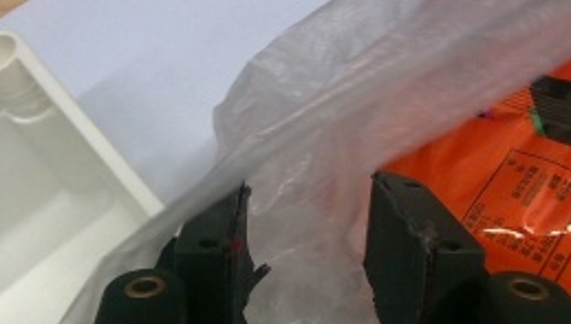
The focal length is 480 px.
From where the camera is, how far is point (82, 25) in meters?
0.278

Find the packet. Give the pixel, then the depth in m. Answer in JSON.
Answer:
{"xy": [569, 164], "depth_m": 0.142}

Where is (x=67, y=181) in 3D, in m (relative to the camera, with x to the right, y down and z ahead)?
(-0.097, 0.009, 0.208)

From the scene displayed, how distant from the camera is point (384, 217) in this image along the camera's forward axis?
9.6 centimetres

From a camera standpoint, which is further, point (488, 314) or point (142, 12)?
point (142, 12)

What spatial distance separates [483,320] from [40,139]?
169mm

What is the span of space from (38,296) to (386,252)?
0.543ft

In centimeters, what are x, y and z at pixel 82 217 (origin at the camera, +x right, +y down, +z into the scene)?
(-9.2, 2.5, 21.1)

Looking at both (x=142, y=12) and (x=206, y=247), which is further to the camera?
(x=142, y=12)

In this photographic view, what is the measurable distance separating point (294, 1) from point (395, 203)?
0.668ft

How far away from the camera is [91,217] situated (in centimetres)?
21.1

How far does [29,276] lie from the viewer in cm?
20.0

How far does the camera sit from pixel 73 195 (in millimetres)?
213

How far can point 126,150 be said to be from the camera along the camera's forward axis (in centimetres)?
23.1

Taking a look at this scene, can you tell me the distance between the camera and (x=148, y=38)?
0.880 ft

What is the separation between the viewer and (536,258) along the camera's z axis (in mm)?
130

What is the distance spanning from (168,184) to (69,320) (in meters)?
0.072

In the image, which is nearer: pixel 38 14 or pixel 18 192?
pixel 18 192

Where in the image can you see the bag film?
(413, 98)
